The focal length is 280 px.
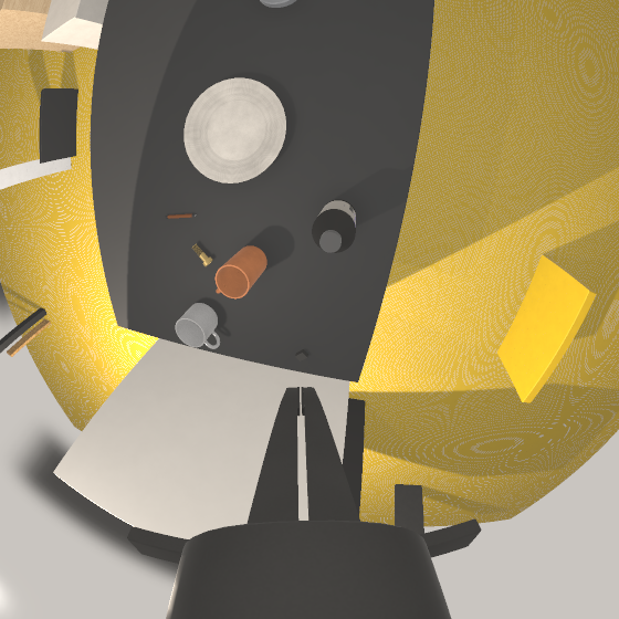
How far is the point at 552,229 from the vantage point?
1151mm

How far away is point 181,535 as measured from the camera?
48.9cm

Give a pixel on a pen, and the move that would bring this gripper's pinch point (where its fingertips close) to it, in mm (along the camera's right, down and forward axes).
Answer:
(179, 216), offset (-295, -263, 419)

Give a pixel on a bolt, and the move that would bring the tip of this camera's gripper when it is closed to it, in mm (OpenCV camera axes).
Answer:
(202, 255), offset (-241, -171, 451)

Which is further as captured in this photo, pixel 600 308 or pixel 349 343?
pixel 600 308

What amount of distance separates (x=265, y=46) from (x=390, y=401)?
2.133 m

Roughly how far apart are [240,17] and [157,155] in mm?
365

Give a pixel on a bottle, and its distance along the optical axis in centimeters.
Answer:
(335,224), 39.5 centimeters

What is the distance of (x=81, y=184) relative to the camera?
145.5 cm

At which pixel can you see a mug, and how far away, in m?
(234,279), 0.589 m

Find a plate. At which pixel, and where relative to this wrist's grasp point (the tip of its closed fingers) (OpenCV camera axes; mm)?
(234, 130), offset (-144, -405, 312)

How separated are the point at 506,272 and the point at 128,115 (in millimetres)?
1830

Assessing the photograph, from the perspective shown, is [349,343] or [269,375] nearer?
[349,343]

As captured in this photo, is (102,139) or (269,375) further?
(269,375)

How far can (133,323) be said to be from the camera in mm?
794

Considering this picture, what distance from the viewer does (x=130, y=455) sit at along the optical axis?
64.3 cm

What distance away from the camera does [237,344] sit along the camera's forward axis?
753 mm

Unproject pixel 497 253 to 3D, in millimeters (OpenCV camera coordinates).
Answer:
(1053, -312, 1306)

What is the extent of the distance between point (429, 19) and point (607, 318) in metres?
2.401

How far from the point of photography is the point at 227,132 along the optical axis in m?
0.473

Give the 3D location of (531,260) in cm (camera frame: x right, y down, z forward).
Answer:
(130.0, -28.9, 127.4)

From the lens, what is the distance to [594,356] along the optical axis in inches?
58.00
